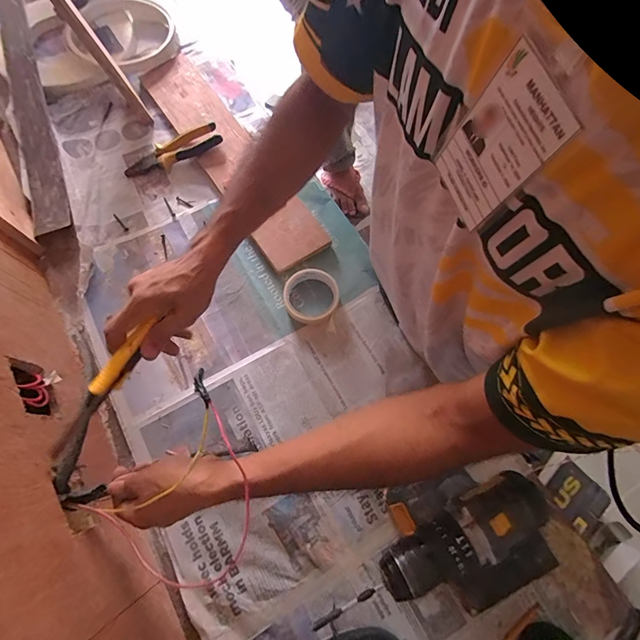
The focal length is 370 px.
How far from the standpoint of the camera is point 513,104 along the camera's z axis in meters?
0.187

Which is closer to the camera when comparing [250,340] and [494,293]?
[494,293]

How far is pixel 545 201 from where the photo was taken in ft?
0.626

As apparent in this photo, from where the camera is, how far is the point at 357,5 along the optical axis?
0.303 m

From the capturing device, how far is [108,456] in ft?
1.731

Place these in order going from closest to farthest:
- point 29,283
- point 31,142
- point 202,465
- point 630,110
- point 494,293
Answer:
point 630,110 → point 494,293 → point 202,465 → point 29,283 → point 31,142

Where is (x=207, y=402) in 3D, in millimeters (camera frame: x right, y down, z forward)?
(-114, 84, 375)

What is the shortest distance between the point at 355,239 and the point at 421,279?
0.283m

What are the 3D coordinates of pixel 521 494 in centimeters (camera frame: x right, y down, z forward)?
(17.9, 15.5, 32.8)

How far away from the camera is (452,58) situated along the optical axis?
0.215m

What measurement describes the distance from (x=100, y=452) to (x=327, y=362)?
353mm

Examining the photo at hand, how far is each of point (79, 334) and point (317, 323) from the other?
395mm

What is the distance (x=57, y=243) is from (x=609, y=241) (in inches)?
30.83

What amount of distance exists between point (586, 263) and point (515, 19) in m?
0.123

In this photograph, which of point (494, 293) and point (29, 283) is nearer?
point (494, 293)

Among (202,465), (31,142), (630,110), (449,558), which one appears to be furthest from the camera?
(31,142)

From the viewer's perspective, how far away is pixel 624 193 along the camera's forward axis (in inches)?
6.39

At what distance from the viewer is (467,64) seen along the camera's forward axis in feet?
0.679

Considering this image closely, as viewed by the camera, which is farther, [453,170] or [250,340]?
[250,340]

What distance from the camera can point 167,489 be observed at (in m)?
0.362

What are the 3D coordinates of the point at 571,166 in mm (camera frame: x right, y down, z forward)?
(117, -72, 172)

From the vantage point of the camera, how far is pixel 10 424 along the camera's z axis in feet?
1.231

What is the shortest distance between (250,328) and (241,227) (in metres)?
0.212
